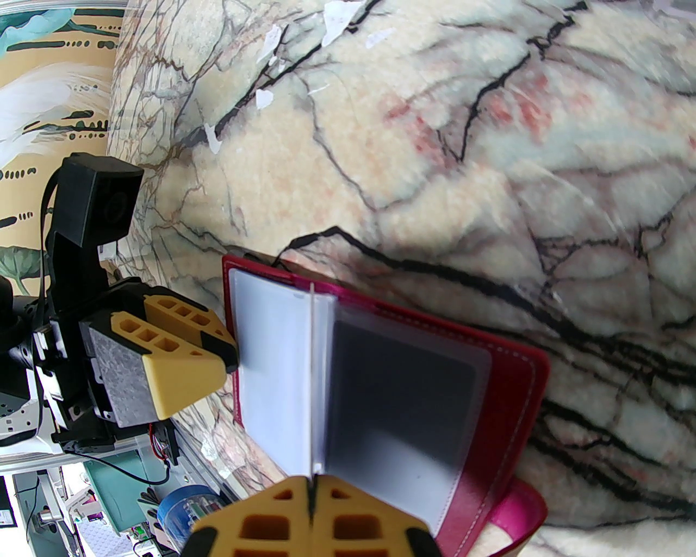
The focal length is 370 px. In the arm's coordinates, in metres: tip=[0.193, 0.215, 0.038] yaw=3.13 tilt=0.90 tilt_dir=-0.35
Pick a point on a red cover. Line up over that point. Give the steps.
Red cover: pixel (518, 378)
Going straight down, the gripper lands at: (394, 420)
Gap right in the picture ~ 0.037 m
Gap up in the picture ~ 0.026 m
Picture right, in the arm's axes = (cos(yaw), sin(yaw)) = (cos(3.13), sin(3.13)) = (-1.000, 0.012)
Picture up, in the arm's axes = (-sin(yaw), cos(yaw)) = (-0.012, -1.000)
Move = gap right * picture right + gap up * picture up = 0.037 * (-1.000, 0.012) + 0.026 * (-0.012, -1.000) = (-0.037, -0.026) m
Goal = tip + move = (0.193, 0.215) + (-0.037, -0.026) = (0.156, 0.189) m
Length of the move = sqrt((-0.037)**2 + (-0.026)**2) = 0.045 m
Lined up before the move (within 0.02 m)? 0.045 >= 0.02, so no
